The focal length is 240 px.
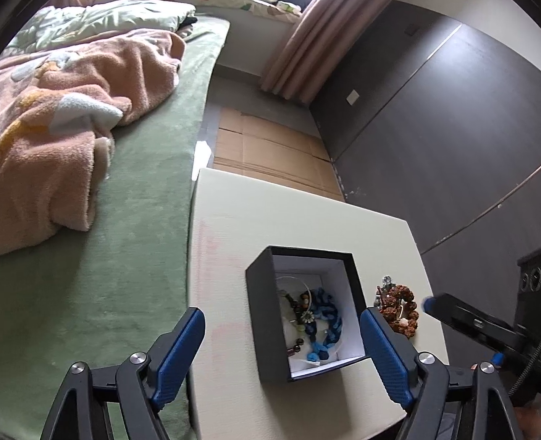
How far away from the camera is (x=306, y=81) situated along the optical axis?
147.1cm

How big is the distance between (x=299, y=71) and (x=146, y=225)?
154.0 centimetres

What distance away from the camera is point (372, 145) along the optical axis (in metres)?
1.058

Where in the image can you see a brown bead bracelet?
(399, 311)

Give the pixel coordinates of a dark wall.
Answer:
(470,114)

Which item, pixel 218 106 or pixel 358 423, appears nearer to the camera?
pixel 358 423

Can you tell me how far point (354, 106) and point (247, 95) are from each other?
27.46 inches

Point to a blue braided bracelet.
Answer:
(327, 317)

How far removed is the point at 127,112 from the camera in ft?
0.868

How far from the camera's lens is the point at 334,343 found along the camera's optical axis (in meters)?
0.223

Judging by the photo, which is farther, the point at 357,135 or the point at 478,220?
the point at 357,135

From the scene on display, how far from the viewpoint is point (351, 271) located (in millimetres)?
237

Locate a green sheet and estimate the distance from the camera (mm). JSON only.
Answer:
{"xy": [126, 248], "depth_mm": 198}

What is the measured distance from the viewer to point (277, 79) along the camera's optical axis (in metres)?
1.398

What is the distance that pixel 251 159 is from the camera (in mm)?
1063

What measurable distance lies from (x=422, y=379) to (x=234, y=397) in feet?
0.558

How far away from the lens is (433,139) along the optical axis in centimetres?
74.0

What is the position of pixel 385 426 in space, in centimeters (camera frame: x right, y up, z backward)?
(14.4, -25.6, -18.2)

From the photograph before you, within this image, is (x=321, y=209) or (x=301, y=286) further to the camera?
(x=321, y=209)

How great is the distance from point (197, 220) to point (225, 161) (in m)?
0.789

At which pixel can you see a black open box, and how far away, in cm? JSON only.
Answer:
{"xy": [268, 324], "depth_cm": 18.1}

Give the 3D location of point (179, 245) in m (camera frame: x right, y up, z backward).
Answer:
(-0.094, -0.024, -0.228)

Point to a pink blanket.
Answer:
(50,141)
